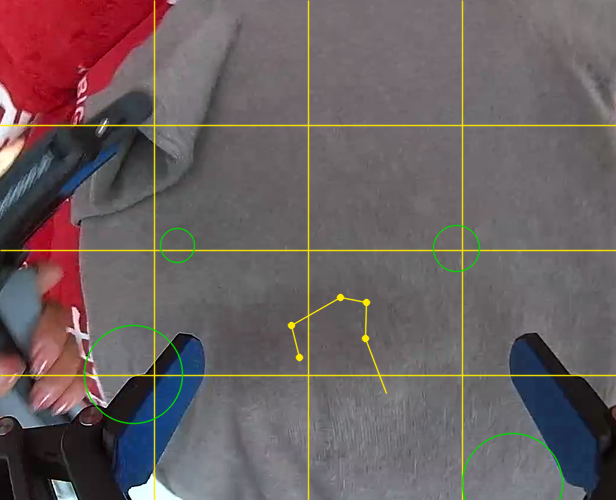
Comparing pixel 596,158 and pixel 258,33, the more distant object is pixel 258,33.
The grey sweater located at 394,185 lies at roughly 167 mm from the camera.
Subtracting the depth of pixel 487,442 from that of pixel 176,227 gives 100 mm.
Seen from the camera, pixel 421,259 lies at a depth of 158 mm.
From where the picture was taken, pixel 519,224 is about 137 mm away.
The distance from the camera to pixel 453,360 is 150 mm.
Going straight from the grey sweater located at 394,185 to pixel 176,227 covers 152 mm.
